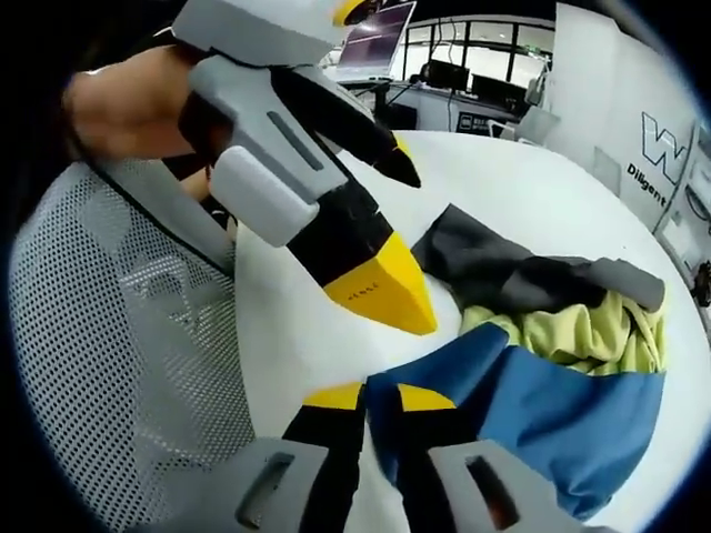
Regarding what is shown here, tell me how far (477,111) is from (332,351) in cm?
228.8

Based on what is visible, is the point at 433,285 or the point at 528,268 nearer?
the point at 528,268

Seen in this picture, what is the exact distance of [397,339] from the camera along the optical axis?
151 millimetres

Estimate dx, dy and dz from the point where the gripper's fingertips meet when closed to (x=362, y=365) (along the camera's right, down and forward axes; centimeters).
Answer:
(-1.6, -0.1, 1.1)

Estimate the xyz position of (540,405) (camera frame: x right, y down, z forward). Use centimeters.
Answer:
(10.4, 7.8, 9.8)

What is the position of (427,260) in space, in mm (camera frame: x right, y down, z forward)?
(46, -14, 185)

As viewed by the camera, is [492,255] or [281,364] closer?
[281,364]

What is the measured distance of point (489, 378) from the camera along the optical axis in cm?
10.8

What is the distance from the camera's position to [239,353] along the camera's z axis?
0.14m

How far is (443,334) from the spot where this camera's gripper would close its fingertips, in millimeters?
50

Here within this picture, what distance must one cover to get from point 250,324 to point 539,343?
7.75 inches

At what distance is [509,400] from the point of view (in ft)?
0.34

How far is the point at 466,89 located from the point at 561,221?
2.95 metres

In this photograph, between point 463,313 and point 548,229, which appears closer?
point 463,313

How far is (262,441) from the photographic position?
5.4 cm

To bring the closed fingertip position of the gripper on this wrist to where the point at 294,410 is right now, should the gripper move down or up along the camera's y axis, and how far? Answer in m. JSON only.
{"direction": "down", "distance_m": 0.022}

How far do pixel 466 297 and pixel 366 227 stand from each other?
11.8 centimetres

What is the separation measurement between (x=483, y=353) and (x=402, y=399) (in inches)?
2.12

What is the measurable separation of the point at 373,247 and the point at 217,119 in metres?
0.06

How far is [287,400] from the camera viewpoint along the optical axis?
0.396ft

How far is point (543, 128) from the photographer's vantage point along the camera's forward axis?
1232mm

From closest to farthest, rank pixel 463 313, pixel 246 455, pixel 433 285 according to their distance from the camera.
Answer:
pixel 246 455, pixel 463 313, pixel 433 285

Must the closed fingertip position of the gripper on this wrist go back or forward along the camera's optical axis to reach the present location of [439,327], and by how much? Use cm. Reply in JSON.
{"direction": "forward", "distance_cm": 2.9}

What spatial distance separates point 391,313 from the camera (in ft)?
0.26

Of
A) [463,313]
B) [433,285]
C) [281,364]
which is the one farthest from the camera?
[433,285]

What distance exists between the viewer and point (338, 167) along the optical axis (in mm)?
65

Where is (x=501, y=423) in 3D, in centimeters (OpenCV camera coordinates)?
(7.3, 8.1, 9.7)
